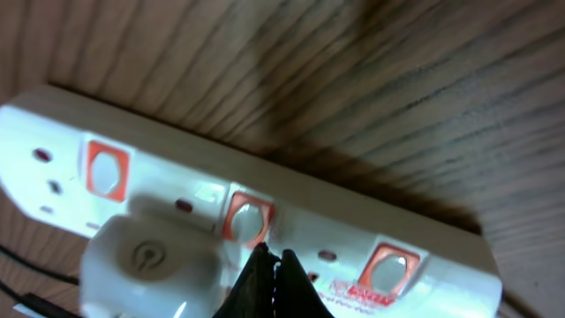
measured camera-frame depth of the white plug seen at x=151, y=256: 99 millimetres
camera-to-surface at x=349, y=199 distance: 106 millimetres
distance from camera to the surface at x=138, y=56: 96 millimetres
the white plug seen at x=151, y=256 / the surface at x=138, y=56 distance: 69 millimetres
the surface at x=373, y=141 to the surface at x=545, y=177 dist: 55 millimetres
